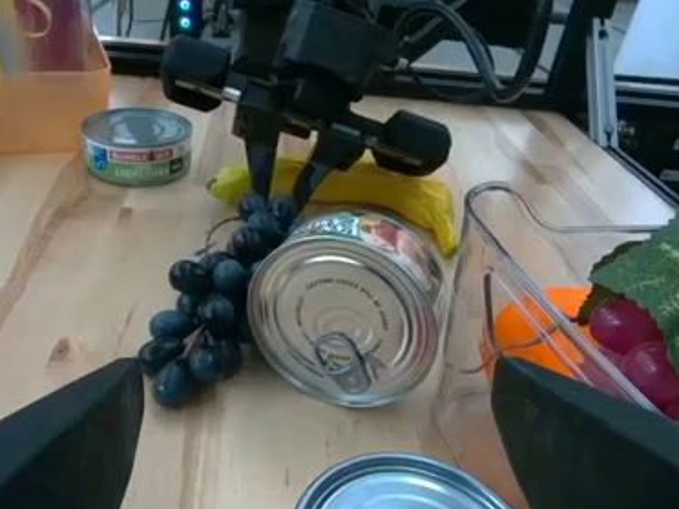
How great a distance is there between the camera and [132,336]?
0.966 ft

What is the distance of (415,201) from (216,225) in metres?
0.147

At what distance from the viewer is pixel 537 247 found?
450 mm

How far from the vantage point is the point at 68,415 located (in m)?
0.075

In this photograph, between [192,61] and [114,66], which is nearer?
[192,61]

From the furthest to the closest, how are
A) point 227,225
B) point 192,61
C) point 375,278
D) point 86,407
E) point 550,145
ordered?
point 550,145, point 227,225, point 192,61, point 375,278, point 86,407

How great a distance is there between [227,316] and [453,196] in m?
0.295

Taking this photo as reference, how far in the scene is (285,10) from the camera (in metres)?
0.655

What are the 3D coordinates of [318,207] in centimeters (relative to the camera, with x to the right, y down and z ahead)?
(-1.7, -3.5, 44.6)

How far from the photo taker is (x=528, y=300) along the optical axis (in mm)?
254

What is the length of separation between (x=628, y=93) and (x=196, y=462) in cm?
74.4

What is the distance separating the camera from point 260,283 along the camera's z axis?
254 mm

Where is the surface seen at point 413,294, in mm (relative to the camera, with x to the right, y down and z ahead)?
(29, 16, 241)

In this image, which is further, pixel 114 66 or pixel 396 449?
pixel 114 66

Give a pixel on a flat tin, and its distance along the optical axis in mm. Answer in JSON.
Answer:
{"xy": [137, 145], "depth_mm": 431}

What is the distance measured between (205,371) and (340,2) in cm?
22.7

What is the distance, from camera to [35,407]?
0.254ft

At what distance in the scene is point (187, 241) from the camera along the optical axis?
0.381m
